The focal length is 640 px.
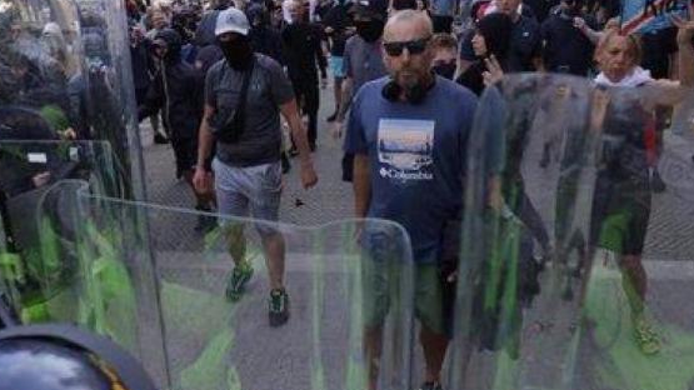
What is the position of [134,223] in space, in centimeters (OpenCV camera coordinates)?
(-76, 10, 222)

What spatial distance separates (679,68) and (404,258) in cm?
300

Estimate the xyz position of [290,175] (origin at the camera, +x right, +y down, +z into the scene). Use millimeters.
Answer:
(-658, -221, 7309)

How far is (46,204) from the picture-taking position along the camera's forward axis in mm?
2542

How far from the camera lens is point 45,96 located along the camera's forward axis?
4423mm

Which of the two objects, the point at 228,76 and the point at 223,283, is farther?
the point at 228,76

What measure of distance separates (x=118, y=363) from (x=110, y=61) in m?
4.07

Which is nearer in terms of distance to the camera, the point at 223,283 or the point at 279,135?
the point at 223,283

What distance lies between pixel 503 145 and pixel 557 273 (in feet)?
0.88

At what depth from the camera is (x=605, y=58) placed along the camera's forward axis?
3978 mm

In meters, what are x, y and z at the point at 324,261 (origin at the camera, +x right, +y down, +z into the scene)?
(-0.06, 0.18, 1.71)

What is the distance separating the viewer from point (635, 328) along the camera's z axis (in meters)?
1.70

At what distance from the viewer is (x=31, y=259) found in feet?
9.34

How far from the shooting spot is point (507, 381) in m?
1.50

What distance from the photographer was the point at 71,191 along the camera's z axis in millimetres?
2315

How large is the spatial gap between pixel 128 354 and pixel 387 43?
211 cm

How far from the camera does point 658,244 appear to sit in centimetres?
158

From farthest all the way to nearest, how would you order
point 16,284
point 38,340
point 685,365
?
point 16,284
point 685,365
point 38,340

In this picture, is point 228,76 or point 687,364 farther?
point 228,76

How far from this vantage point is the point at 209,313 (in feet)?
7.02

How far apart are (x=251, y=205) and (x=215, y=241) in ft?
7.45

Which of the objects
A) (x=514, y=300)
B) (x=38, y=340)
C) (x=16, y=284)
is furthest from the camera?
(x=16, y=284)

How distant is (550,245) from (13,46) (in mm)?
4232
